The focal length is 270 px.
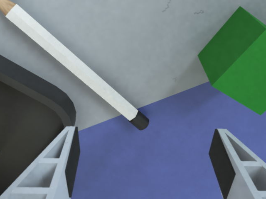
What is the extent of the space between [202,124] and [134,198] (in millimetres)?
90

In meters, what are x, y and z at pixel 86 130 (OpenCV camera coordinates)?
(-0.031, 0.021, 0.180)

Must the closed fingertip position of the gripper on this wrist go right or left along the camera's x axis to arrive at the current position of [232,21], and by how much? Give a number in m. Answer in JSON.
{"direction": "right", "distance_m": 0.042}

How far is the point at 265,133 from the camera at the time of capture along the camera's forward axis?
7.18 inches

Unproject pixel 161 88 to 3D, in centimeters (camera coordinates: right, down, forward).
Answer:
(1.7, -0.6, 16.1)

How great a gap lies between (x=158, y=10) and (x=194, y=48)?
2.9cm

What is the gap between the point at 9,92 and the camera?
0.519ft

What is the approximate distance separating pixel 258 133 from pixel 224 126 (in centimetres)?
2.4

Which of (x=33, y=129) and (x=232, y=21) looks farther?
(x=33, y=129)

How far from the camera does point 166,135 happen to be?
7.20 inches

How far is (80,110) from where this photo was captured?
0.17 meters

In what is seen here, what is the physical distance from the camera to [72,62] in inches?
5.55

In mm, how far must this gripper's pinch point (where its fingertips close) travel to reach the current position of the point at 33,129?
86

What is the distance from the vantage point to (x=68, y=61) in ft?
0.46

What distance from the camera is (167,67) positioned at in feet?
0.50

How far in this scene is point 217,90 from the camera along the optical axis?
0.535ft

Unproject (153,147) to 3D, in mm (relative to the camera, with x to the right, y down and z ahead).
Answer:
(14, 33, 189)

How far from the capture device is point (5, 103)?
0.16 meters

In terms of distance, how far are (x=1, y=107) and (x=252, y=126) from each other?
0.524 feet

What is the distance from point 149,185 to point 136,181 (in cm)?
1.2

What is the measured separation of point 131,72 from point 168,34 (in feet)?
0.10
